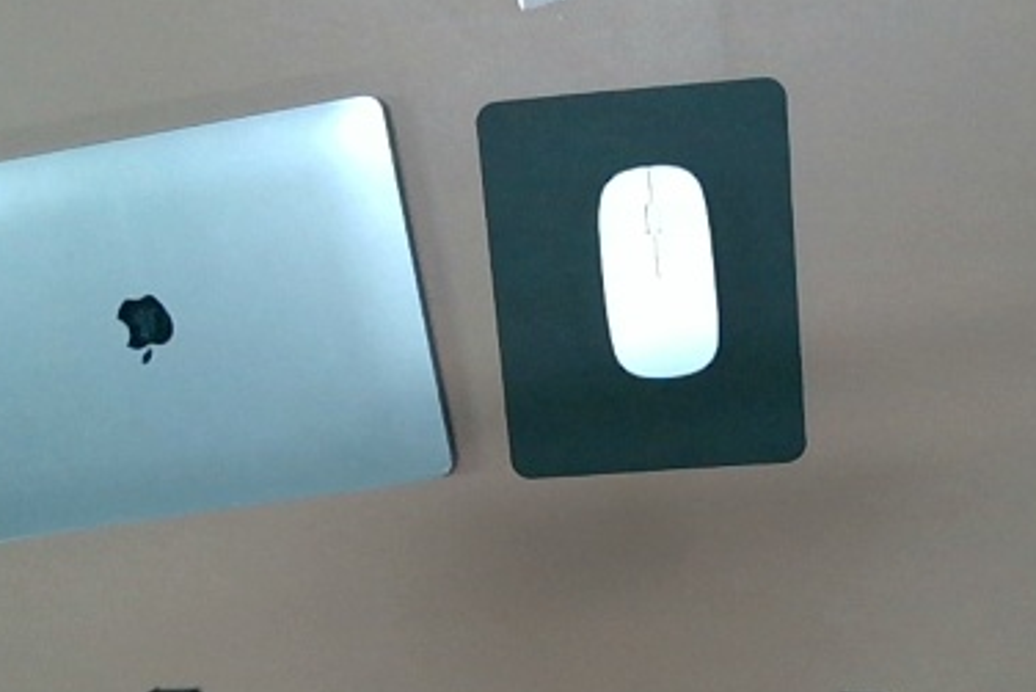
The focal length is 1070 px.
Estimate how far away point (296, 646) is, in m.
0.62
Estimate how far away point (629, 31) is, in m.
0.55
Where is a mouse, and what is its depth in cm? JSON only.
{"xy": [657, 260], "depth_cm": 56.9}
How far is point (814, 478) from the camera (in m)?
0.58
